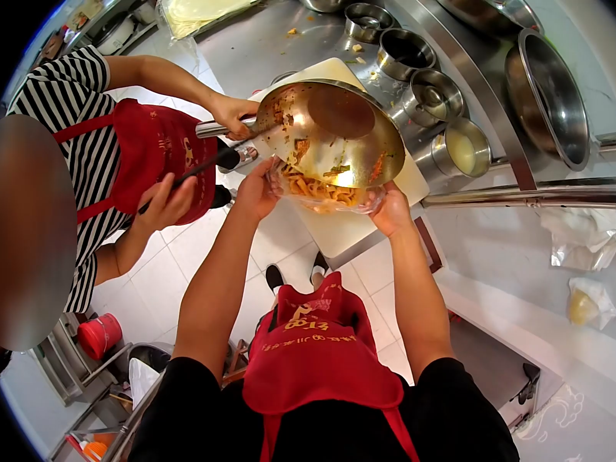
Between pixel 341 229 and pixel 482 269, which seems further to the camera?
pixel 482 269

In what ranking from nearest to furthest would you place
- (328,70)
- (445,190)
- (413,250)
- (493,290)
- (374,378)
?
(374,378) < (413,250) < (328,70) < (445,190) < (493,290)

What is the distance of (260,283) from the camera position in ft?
4.66

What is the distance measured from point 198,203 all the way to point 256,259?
751 mm

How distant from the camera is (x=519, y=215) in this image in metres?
0.55

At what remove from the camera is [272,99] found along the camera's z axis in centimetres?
32.7

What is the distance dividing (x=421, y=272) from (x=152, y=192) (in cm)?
45.6

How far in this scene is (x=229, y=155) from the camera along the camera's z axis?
49.91 inches

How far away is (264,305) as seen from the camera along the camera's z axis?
54.28 inches

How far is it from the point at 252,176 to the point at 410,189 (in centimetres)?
41.5

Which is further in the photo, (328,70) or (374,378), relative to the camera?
(328,70)

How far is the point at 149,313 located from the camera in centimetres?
149.8

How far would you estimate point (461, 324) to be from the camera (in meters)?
1.07

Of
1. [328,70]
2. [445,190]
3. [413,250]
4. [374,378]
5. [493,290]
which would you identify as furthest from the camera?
[493,290]

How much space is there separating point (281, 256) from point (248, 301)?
1.187ft

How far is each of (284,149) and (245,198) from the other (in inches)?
4.85

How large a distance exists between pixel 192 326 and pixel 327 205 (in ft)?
1.16

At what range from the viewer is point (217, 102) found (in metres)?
0.34

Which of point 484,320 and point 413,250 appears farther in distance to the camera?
point 484,320

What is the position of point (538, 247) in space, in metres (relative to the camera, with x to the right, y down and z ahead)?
(0.748, 0.041, 0.496)

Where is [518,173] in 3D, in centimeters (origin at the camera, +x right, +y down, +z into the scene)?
(29.6, -8.9, 23.0)

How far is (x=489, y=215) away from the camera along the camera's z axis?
2.360 ft

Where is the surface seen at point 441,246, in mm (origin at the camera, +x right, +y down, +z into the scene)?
(772, 84, 1212)
